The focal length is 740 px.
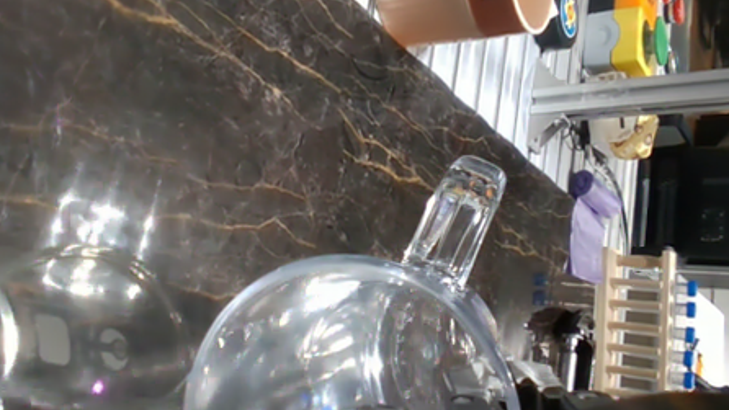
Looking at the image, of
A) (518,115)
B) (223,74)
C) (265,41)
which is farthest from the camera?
(518,115)

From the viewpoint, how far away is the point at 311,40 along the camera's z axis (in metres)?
0.47

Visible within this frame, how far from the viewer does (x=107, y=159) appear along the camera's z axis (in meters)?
0.34

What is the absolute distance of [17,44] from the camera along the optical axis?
306 mm

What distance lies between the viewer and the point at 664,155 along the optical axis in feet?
10.63

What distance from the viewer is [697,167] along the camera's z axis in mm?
3140

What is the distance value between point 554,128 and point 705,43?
5.41 metres

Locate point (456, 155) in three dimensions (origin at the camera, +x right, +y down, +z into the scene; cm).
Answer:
(8.0, -4.2, 63.6)

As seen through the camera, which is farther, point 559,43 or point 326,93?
point 559,43

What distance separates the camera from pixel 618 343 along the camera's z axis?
3.283 feet

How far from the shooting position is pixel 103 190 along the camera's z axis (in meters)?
0.34

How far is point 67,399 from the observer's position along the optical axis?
324 millimetres

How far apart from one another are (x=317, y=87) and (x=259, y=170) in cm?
7.9

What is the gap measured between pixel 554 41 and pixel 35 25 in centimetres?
60.5

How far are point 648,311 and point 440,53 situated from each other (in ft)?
1.79

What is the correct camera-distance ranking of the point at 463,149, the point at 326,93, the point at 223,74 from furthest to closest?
the point at 463,149 > the point at 326,93 > the point at 223,74

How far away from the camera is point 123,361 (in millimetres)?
348

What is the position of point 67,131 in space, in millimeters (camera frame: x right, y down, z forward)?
(-129, -32, 325)

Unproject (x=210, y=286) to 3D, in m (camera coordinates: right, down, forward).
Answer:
(-0.083, 0.044, 0.395)

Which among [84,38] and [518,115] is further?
[518,115]

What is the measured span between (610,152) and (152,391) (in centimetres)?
74.7

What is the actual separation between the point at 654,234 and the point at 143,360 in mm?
3208

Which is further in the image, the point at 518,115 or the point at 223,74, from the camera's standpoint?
the point at 518,115
